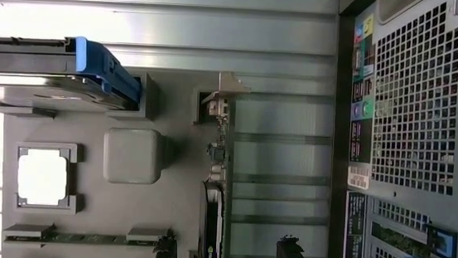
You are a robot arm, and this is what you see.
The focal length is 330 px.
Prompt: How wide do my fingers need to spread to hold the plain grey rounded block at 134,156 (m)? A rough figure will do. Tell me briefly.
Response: The width across the plain grey rounded block at 134,156 works out to 0.03 meters.

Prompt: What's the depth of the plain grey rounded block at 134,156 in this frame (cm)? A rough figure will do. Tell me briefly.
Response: Looking through the camera, the plain grey rounded block at 134,156 is about 17 centimeters away.

